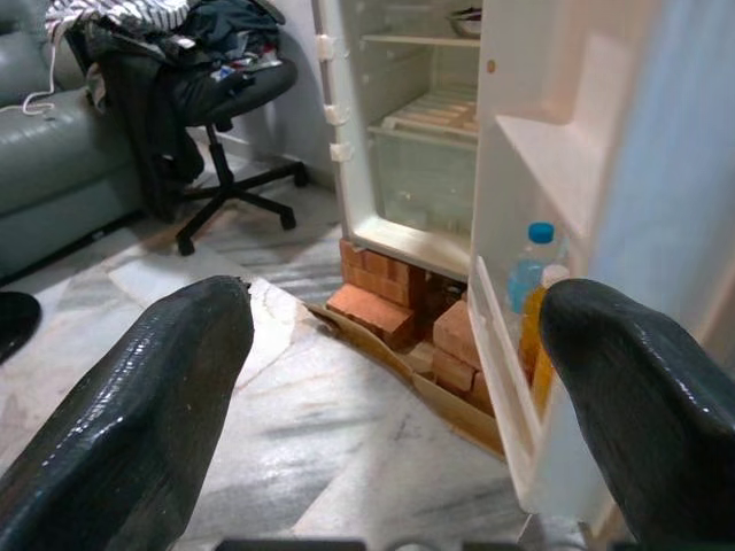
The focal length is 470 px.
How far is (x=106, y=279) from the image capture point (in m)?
1.40

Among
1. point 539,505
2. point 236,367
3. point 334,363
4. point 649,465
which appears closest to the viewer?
point 649,465

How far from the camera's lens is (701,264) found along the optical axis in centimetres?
27.3

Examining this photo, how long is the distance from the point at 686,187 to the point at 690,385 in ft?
0.78

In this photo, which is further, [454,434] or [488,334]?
[454,434]

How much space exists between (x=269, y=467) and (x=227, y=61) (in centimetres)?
104.7

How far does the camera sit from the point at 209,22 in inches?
50.26

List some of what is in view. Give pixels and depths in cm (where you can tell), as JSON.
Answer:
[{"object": "blue-capped bottle", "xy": [534, 268]}, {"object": "bowl", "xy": [465, 18], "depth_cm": 77.1}]

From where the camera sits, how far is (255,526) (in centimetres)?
79.5

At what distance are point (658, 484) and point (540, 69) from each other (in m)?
0.52

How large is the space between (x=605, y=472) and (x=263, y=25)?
1510 millimetres

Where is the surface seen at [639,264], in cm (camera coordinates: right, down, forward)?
(16.1, -0.6, 27.9)

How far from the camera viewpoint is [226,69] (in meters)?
1.24

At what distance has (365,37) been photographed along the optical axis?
2.824 ft

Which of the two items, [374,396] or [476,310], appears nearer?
[476,310]

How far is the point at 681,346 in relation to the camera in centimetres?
6.7

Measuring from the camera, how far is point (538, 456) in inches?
16.00

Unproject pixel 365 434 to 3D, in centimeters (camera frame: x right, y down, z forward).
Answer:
(-0.7, 30.8, 90.7)
